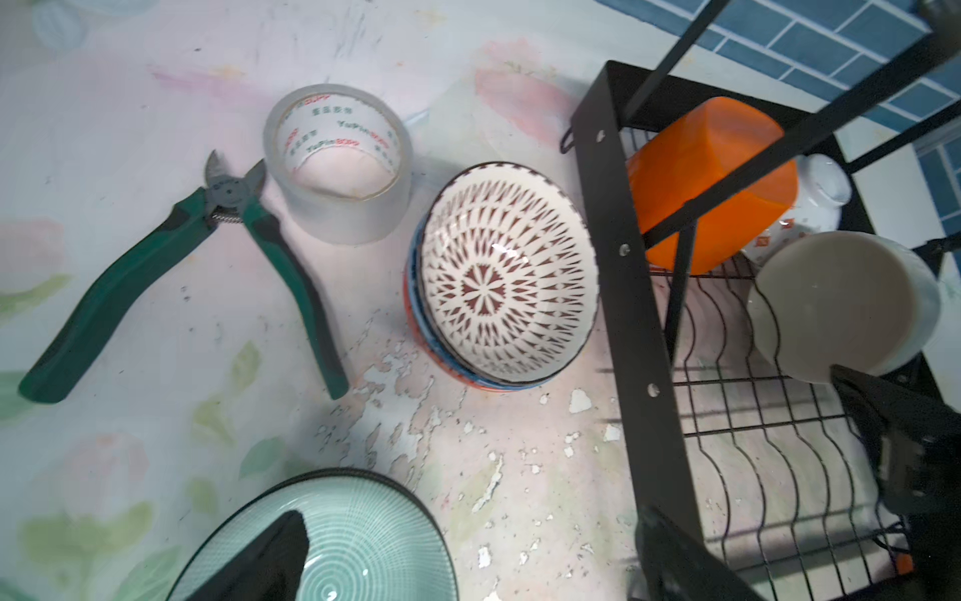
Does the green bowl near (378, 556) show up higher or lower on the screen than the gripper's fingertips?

In the camera image, the green bowl near (378, 556) appears lower than the gripper's fingertips.

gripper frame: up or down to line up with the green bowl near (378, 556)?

The gripper should go down.

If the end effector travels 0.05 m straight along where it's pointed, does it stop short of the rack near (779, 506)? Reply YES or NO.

YES

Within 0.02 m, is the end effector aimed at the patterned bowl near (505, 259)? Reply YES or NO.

NO

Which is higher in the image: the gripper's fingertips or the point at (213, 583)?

In the image, the gripper's fingertips appear higher than the point at (213, 583).

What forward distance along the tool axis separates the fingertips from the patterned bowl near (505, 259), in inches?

Something like 6.5 in.

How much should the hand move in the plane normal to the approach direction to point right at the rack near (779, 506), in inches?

Go 10.9 in to the right and 6.8 in down.

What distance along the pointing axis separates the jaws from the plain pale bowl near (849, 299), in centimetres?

Something like 18.4 cm.

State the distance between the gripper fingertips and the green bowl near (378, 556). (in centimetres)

About 9.6 cm from the green bowl near (378, 556).

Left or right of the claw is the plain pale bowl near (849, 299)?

My answer: right.

